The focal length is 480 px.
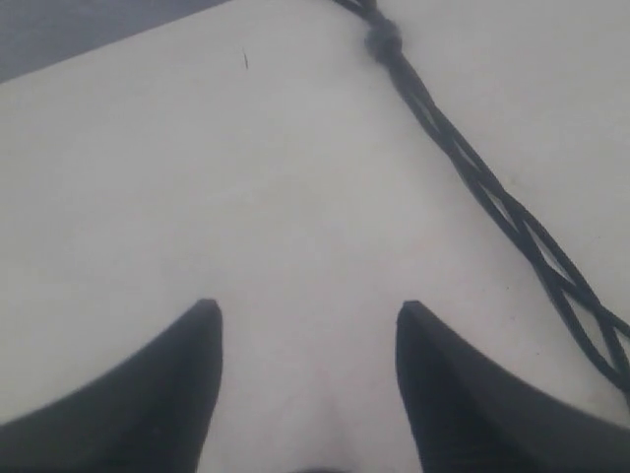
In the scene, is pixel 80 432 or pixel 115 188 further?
pixel 115 188

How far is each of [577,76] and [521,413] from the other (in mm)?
408

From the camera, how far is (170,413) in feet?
0.264

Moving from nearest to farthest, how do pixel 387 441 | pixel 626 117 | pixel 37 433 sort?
pixel 37 433
pixel 387 441
pixel 626 117

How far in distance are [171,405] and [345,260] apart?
10.69 inches

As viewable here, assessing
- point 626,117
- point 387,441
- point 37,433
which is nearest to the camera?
point 37,433

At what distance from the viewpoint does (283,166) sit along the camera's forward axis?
15.22 inches

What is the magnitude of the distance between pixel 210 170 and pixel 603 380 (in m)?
0.309

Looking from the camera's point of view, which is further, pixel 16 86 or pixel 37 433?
pixel 16 86

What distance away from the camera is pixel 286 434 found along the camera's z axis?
30.3 cm

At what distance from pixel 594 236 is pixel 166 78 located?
14.42 inches

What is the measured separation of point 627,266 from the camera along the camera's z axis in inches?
13.06

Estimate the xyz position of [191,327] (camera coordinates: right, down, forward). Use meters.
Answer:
(-0.025, 0.023, 0.098)

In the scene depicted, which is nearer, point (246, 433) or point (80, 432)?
point (80, 432)

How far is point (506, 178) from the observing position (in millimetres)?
367

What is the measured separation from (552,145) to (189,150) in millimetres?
287

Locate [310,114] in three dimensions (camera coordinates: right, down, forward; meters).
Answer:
(-0.003, -0.084, 0.407)

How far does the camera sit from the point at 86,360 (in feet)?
1.084

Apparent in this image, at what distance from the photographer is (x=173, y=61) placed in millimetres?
443

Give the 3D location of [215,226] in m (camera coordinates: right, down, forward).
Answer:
(-0.075, 0.008, 0.368)

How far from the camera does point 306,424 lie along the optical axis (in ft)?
0.998

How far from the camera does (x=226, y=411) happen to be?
0.311 meters

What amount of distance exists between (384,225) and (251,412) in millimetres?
157
